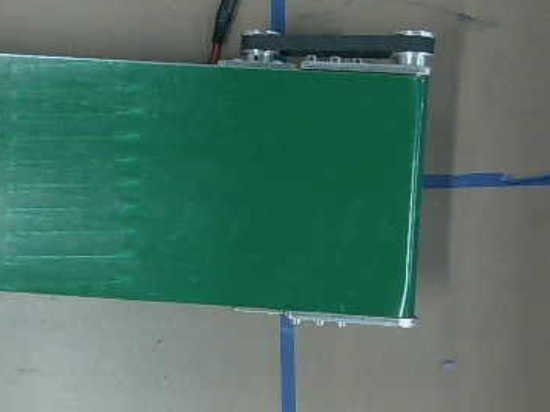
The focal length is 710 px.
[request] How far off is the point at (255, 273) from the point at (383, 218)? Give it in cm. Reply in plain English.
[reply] From the point at (383, 218) to the point at (255, 273) it is 8.7 centimeters.
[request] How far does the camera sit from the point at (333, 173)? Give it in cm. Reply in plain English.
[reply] Along the camera's viewing axis, the point at (333, 173) is 44.0 centimeters out.
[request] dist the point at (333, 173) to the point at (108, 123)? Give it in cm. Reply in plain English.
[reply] The straight-line distance between the point at (333, 173) and the point at (108, 123) is 14.4 centimeters.
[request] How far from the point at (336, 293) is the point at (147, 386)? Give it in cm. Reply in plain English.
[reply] Straight-line distance, the point at (147, 386) to the point at (336, 293): 17.1 centimeters.
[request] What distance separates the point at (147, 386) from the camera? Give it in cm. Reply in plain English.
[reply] Relative to the camera, the point at (147, 386) sits at a depth of 51.8 centimeters.
